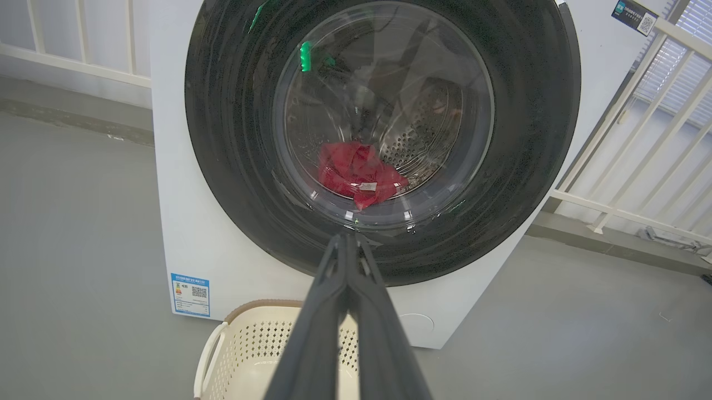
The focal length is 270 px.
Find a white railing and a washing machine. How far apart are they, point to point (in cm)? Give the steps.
White railing: at (87, 68), depth ≈ 83.6 cm
Washing machine: at (446, 92), depth ≈ 37.1 cm
Gap in the image plane ≈ 105.3 cm
Depth gap = 83.6 - 37.1 = 46.5 cm
Distance = sqrt(gap in the image plane^2 + depth gap^2) = sqrt(105.3^2 + 46.5^2) = 115.1 cm
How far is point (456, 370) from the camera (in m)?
0.574
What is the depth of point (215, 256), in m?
0.430
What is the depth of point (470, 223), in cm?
38.5
